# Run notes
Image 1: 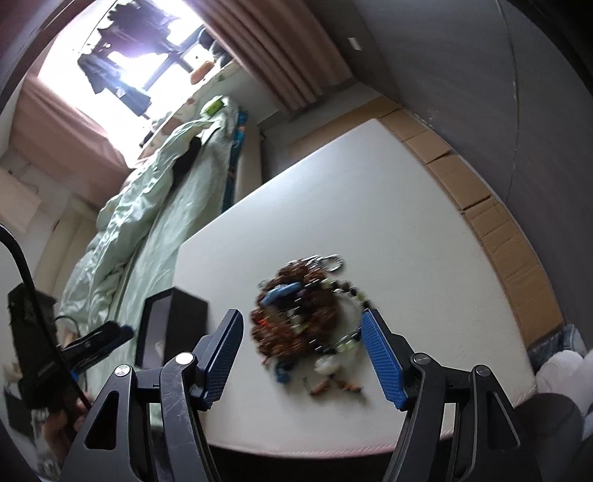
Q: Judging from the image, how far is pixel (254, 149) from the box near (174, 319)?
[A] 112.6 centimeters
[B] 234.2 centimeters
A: [A] 112.6 centimeters
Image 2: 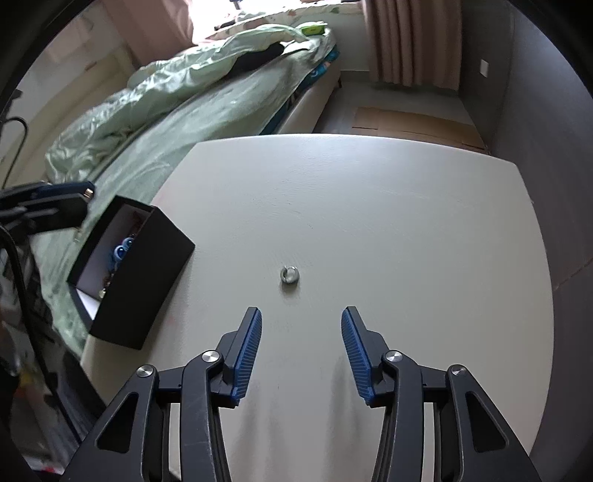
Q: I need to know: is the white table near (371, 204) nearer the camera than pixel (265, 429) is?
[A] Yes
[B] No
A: [B] No
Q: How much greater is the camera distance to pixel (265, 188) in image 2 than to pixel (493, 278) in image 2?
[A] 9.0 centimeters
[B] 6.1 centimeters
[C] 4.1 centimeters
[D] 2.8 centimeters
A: [A] 9.0 centimeters
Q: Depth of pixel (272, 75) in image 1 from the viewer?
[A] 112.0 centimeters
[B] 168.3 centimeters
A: [A] 112.0 centimeters
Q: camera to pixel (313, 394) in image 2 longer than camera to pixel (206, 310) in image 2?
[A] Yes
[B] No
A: [B] No
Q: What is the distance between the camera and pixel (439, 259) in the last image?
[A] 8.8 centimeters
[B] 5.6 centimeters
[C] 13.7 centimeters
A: [C] 13.7 centimeters
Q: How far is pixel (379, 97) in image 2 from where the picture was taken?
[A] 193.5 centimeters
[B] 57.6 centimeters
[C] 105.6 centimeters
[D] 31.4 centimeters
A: [C] 105.6 centimeters
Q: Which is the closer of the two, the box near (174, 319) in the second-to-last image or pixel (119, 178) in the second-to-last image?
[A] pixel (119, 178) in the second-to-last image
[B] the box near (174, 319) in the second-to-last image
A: [B] the box near (174, 319) in the second-to-last image
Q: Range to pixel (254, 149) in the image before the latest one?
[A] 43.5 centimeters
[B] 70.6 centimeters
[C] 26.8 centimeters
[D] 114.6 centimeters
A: [D] 114.6 centimeters
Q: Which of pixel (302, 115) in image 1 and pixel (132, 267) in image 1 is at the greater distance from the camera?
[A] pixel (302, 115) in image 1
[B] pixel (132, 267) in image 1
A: [A] pixel (302, 115) in image 1
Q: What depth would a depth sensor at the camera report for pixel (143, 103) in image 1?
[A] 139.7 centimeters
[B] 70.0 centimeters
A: [A] 139.7 centimeters
